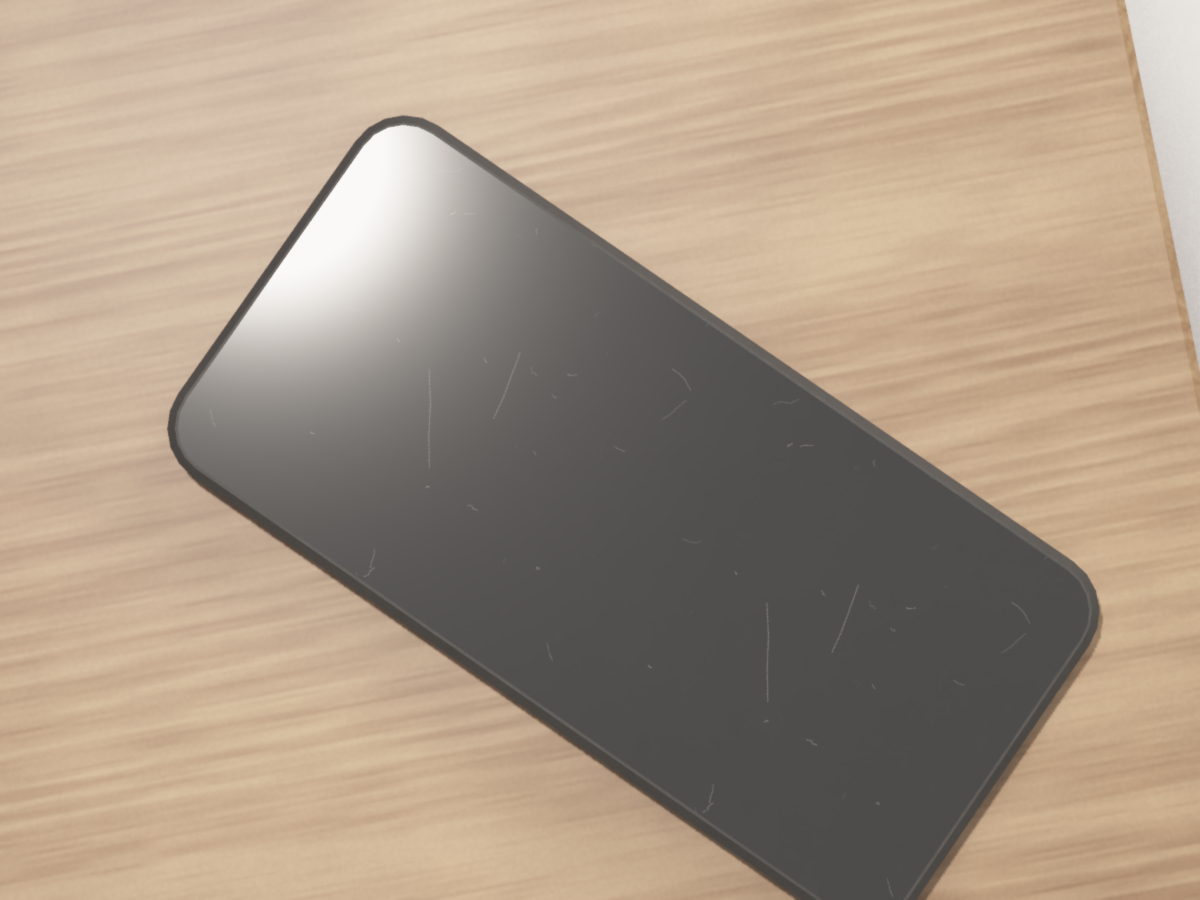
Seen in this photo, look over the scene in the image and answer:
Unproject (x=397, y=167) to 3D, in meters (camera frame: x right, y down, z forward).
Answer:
(-0.034, -0.048, 0.533)

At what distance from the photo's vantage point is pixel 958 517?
529 mm

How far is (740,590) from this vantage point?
0.53 meters

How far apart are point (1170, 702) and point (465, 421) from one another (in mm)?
129

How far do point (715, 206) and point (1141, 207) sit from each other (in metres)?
0.07

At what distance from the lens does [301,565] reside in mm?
537

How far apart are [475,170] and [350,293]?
0.097ft

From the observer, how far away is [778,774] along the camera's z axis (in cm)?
52.6

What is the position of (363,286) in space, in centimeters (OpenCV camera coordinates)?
(-4.0, -2.8, 53.2)

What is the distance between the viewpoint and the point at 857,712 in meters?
0.53

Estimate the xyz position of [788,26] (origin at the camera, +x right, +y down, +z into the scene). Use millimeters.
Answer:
(32, -73, 543)

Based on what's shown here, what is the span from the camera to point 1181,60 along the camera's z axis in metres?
1.44

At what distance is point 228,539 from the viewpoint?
537mm

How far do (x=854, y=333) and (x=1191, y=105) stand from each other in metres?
0.93

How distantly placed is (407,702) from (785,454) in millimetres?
77

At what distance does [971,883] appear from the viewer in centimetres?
53.3

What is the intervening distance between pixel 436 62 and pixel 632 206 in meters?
0.04

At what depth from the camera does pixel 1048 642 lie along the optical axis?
0.53 meters
